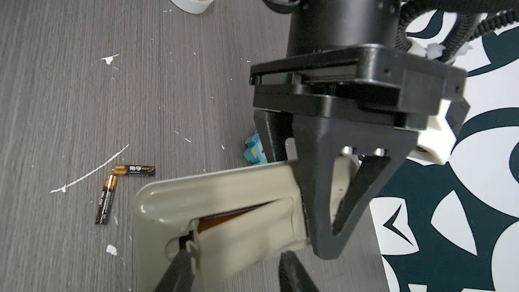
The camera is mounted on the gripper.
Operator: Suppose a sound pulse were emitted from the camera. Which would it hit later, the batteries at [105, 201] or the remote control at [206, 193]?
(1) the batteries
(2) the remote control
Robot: 1
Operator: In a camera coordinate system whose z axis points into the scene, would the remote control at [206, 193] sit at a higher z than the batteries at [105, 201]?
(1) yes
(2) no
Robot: 2
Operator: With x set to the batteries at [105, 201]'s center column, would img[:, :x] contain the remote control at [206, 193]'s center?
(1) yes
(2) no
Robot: 2
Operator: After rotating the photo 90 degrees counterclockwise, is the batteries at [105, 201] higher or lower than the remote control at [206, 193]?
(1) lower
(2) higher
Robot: 1
